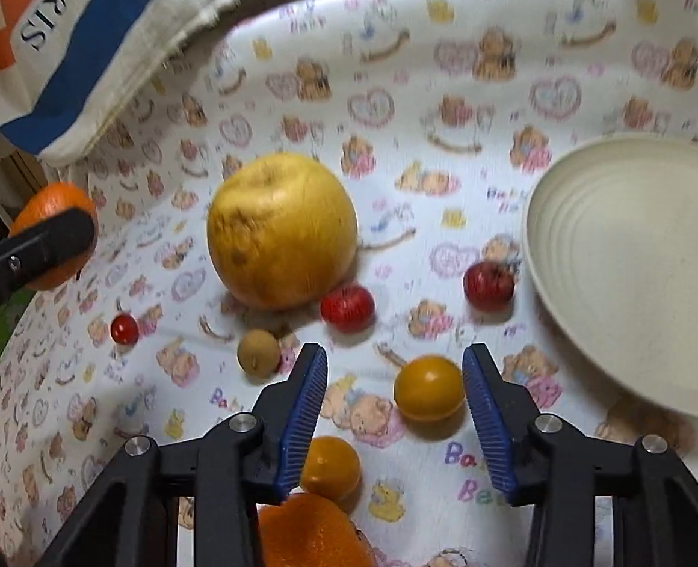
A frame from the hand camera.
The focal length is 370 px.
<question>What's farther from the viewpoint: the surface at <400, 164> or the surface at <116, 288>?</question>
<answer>The surface at <116, 288></answer>
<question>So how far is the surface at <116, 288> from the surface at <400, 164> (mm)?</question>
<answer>Roughly 291 millimetres</answer>
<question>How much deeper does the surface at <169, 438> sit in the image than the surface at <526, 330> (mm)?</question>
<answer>Roughly 28 millimetres</answer>
